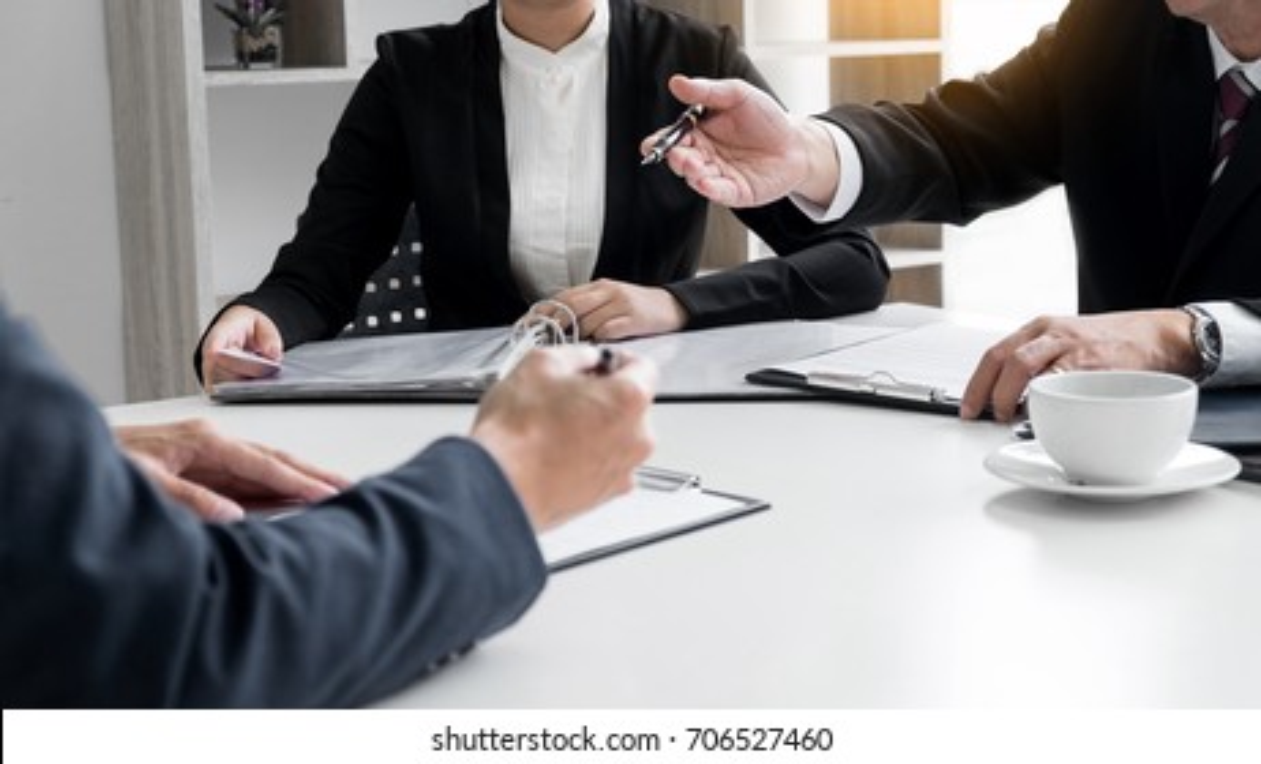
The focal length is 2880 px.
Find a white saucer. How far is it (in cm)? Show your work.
Location: (1164, 484)
Edge pixels: (986, 467), (1237, 473)
Apparent size = sqrt((1237 - 986)^2 + (473 - 467)^2) = 251 px
Physical size ≈ 15.7 cm
Depth = focal length * physical size / apparent size = 2880 * 15.7 / 251 = 180.1 cm
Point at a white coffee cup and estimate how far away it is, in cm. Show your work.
Location: (1112, 424)
Edge pixels: (1030, 418), (1194, 421)
Apparent size = sqrt((1194 - 1030)^2 + (421 - 418)^2) = 164 px
Physical size ≈ 10.0 cm
Depth = focal length * physical size / apparent size = 2880 * 10.0 / 164 = 175.6 cm
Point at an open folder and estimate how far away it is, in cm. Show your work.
Location: (492, 345)
Edge pixels: (219, 383), (885, 334)
Apparent size = sqrt((885 - 219)^2 + (383 - 334)^2) = 668 px
Physical size ≈ 50.7 cm
Depth = focal length * physical size / apparent size = 2880 * 50.7 / 668 = 218.6 cm
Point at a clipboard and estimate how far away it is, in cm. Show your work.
Location: (642, 519)
Edge pixels: (541, 549), (768, 503)
Apparent size = sqrt((768 - 541)^2 + (549 - 503)^2) = 232 px
Physical size ≈ 14.0 cm
Depth = focal length * physical size / apparent size = 2880 * 14.0 / 232 = 173.8 cm
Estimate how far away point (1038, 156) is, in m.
2.52
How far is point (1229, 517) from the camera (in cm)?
174.4
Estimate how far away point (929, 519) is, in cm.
174.9
